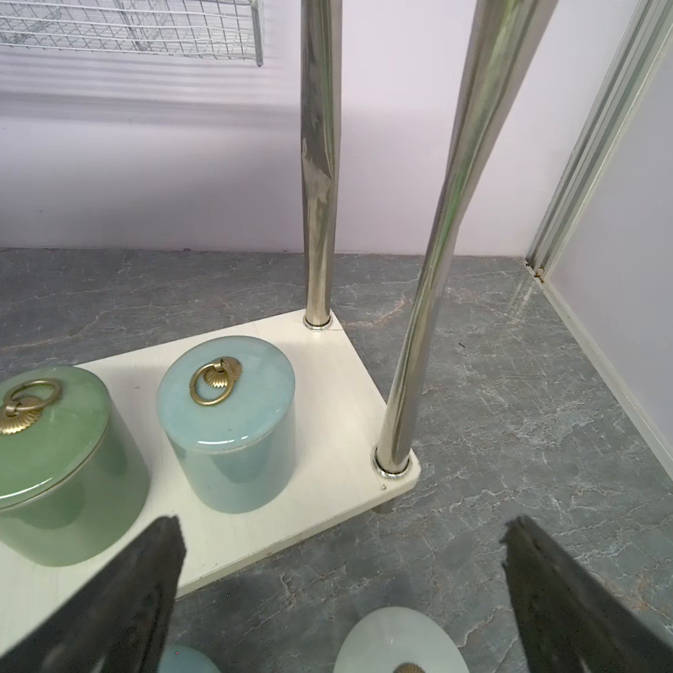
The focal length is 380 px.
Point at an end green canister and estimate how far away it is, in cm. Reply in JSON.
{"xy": [38, 464], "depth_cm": 18.4}
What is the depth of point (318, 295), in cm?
36.8
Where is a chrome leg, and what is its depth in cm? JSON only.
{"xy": [512, 31], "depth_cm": 11.2}
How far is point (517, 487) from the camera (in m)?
0.361
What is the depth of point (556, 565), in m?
0.074
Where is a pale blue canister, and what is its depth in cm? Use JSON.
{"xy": [225, 396], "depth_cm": 20.9}
